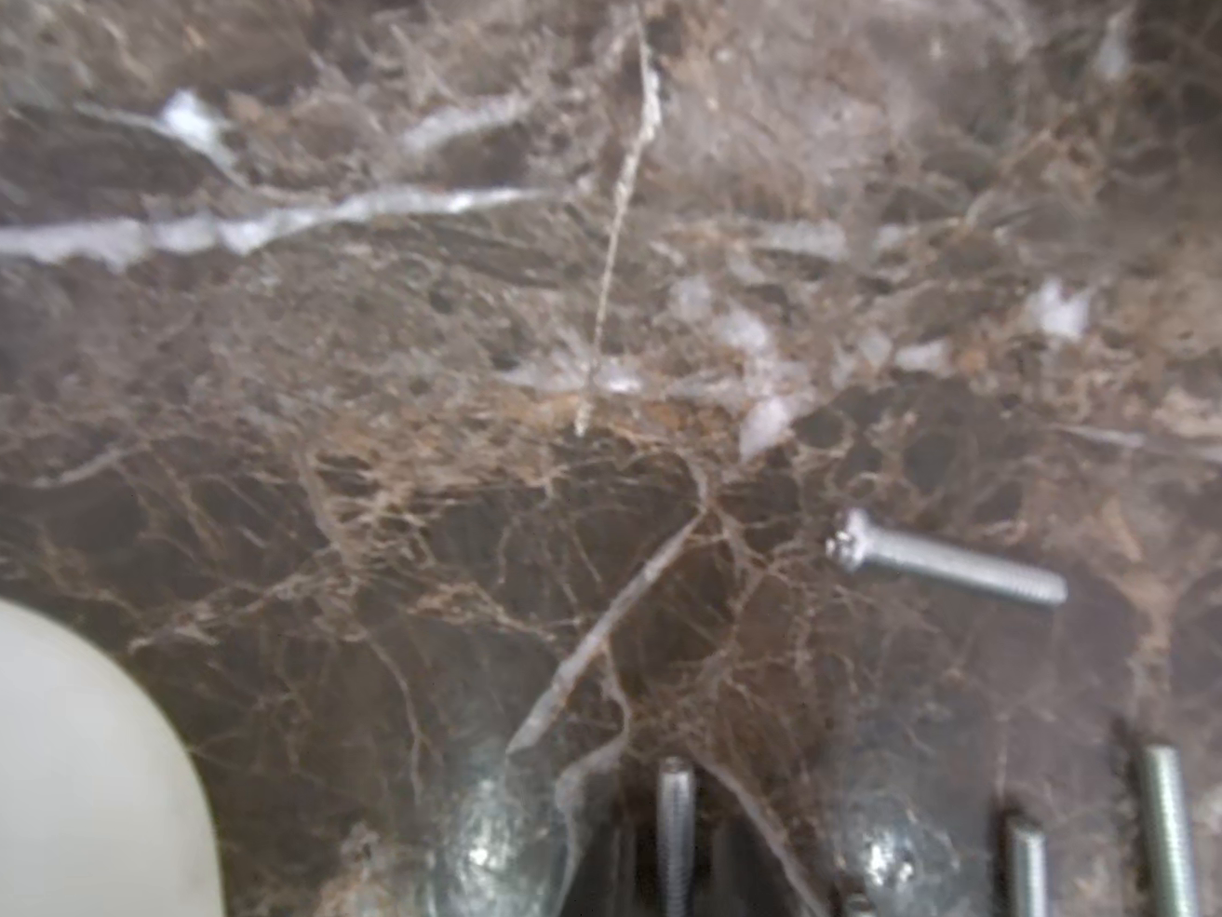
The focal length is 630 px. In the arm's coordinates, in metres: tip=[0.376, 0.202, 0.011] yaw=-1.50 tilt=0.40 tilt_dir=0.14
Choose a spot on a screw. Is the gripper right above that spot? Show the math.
Screw: pixel (865, 544)
Going straight down, the gripper lands at: (666, 855)
Error right in the image ≈ 0.028 m
Error up in the image ≈ 0.045 m
Image right, in the arm's axes = (cos(yaw), sin(yaw)) = (cos(-1.50), sin(-1.50)) = (0.071, -0.997)
Image up, in the arm's axes = (-sin(yaw), cos(yaw)) = (0.997, 0.071)
Move = error right * image right + error up * image up = 0.028 * (0.071, -0.997) + 0.045 * (0.997, 0.071) = (0.047, -0.025) m
Goal = tip + move = (0.376, 0.202) + (0.047, -0.025) = (0.423, 0.177) m
Length of the move = sqrt(0.047^2 + (-0.025)^2) = 0.053 m
Lined up (within 0.02 m)? 0.053 >= 0.02, so no
